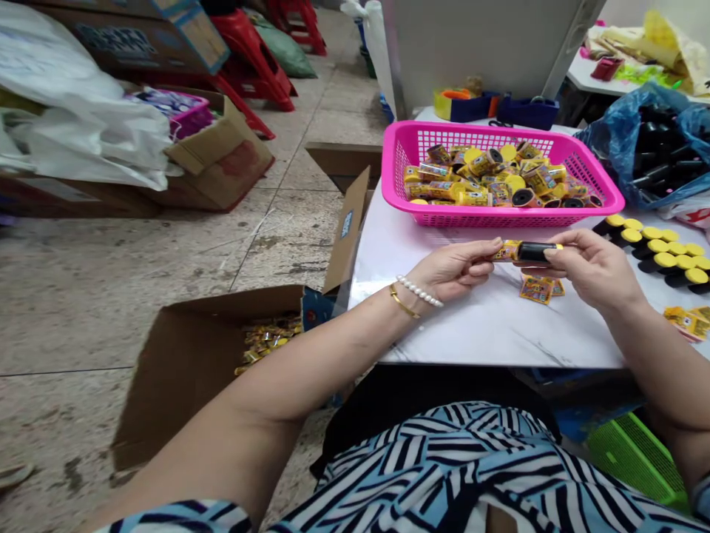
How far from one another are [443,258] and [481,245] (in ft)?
0.153

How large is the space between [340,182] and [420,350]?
101.1 centimetres

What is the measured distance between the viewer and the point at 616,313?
15.3 cm

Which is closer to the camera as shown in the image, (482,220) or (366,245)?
(482,220)

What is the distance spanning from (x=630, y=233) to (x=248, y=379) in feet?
1.781

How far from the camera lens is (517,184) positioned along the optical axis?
0.880 ft

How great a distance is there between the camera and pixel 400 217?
0.403 meters

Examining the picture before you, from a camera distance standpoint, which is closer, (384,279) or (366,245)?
(384,279)

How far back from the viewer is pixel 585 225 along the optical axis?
31.7 cm

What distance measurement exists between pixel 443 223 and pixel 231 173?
132.4cm

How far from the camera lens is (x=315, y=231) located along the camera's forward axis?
136.9 centimetres

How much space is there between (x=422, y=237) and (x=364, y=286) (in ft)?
0.425

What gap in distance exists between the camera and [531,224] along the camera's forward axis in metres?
0.307

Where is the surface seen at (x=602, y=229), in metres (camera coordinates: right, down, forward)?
(0.417, -0.092, 0.292)

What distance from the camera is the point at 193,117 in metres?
1.283

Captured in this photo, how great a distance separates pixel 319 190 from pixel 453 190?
133.9 cm

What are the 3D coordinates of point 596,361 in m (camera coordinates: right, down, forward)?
(0.291, 0.167, 0.214)

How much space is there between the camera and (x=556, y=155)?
0.340 metres

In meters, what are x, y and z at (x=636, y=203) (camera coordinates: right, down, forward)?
(0.465, -0.153, 0.259)

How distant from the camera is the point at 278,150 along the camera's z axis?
5.798 ft
